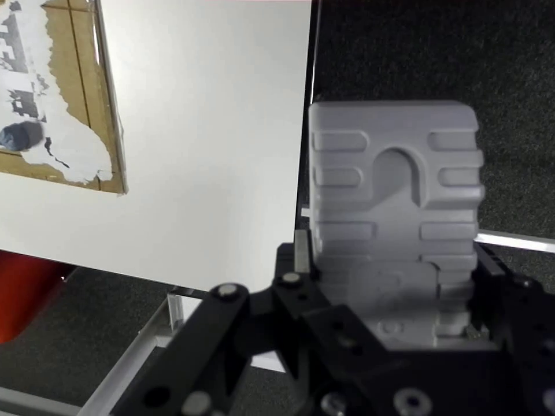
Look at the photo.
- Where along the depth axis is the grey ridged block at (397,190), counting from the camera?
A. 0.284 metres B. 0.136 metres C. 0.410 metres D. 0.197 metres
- B
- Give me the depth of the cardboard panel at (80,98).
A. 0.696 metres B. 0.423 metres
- B
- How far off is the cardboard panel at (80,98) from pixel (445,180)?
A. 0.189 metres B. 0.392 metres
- B
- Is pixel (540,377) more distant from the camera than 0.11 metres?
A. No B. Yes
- A
